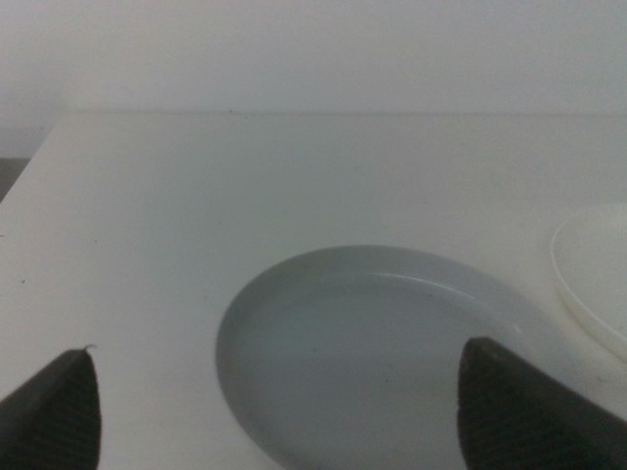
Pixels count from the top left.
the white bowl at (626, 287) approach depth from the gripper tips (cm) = 23.0
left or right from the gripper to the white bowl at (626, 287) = right
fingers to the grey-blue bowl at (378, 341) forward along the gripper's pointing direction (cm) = 18.5
